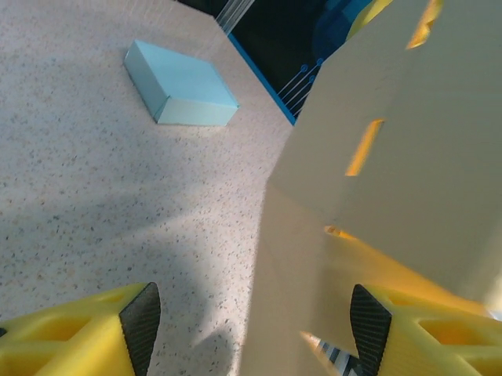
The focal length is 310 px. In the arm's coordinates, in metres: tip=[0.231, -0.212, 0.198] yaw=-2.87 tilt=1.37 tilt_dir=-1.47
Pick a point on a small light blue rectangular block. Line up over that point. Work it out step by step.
Small light blue rectangular block: at (182, 89)
Going straight down, the gripper lands: below the image
Error right in the image ≈ -0.018 m
Error up in the image ≈ 0.354 m
Image right, in the arm's axes = (cos(yaw), sin(yaw)) = (cos(-2.87), sin(-2.87)) = (-0.963, -0.268)
Image up, in the arm's axes = (-sin(yaw), cos(yaw)) = (0.268, -0.963)
Move = error right × image right + error up × image up = -0.018 × (-0.963, -0.268) + 0.354 × (0.268, -0.963) = (0.112, -0.336) m
New position = tip + move = (0.231, -0.212) + (0.112, -0.336) = (0.343, -0.548) m
Length of the move = √(0.112² + (-0.336)²) = 0.354 m
Lined up already (within 0.02 m)? 0.354 ≥ 0.02, so no
